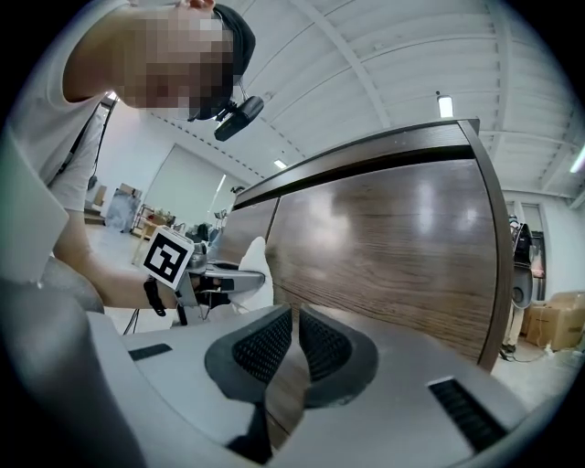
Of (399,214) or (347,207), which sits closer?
(399,214)

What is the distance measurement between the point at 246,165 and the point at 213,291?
4.757 meters

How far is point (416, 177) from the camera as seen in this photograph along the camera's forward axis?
13.6 cm

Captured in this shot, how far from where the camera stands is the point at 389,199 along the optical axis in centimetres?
15.7

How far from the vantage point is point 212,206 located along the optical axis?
3.834m

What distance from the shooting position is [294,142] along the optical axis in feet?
8.992

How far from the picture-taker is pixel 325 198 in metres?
0.240

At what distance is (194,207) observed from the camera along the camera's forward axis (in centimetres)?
347.6

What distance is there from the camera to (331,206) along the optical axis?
0.742ft

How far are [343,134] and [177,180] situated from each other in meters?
4.360

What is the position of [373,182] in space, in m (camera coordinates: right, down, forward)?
(0.113, -0.078, 0.182)

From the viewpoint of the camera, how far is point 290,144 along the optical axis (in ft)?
9.332

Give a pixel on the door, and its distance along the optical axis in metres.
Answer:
(393, 238), 0.143 metres

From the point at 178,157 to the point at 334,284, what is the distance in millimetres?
4973

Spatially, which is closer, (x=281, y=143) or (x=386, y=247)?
(x=386, y=247)

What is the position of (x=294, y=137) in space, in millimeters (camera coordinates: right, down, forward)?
(-40, -2097, 2612)

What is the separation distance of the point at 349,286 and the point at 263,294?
5.89 inches

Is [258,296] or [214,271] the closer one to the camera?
[214,271]
